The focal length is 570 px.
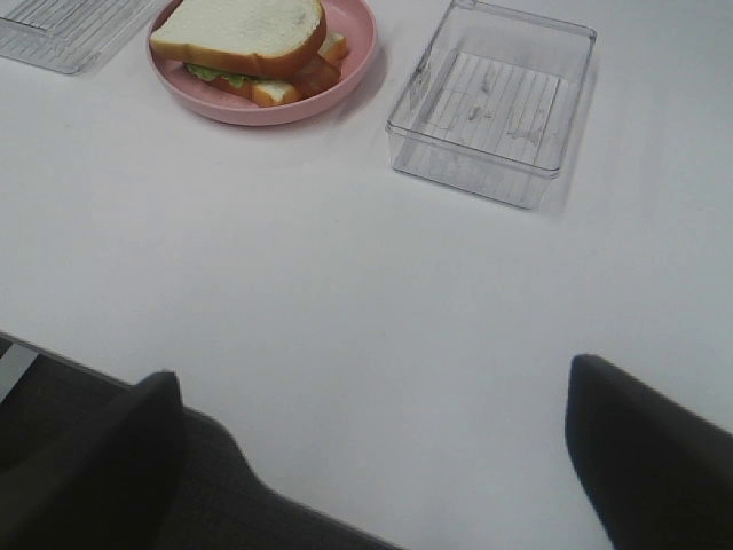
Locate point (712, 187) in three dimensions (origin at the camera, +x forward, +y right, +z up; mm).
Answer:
(468, 280, 54)

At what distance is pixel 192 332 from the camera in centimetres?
37.9

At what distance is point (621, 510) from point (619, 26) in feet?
1.961

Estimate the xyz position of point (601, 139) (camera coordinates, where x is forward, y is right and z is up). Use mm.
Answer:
(496, 202, 99)

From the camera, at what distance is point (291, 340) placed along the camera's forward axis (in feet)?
1.239

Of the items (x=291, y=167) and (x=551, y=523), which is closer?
(x=551, y=523)

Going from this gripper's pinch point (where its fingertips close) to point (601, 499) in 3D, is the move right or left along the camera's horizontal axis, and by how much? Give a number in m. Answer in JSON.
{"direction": "right", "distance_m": 0.043}

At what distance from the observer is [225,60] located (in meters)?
0.473

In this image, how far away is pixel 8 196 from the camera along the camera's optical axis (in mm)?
442

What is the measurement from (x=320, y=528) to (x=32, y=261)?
10.69 inches

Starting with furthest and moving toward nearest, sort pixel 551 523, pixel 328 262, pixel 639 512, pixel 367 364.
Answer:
1. pixel 328 262
2. pixel 367 364
3. pixel 551 523
4. pixel 639 512

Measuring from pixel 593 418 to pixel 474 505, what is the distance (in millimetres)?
242

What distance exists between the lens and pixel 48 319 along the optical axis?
38.2cm

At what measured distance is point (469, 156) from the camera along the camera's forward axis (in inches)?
16.60

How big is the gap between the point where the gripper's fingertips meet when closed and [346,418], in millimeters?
239

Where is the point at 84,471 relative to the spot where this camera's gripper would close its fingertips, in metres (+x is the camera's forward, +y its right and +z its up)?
(-0.039, -0.040, 0.001)

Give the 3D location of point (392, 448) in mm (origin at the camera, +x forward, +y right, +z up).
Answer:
(340, 15, -115)

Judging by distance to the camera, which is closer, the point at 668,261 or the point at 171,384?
the point at 171,384

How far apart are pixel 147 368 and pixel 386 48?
0.369 meters

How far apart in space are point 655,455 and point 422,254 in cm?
33.3

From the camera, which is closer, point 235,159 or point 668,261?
point 668,261

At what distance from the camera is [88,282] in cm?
39.9

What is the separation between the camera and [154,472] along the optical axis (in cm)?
10.4

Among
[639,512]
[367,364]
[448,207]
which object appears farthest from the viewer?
[448,207]

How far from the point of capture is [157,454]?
0.105 metres

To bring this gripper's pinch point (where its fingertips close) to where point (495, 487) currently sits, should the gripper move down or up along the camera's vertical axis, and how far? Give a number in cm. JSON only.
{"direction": "down", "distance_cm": 10.2}

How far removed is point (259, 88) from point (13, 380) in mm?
283
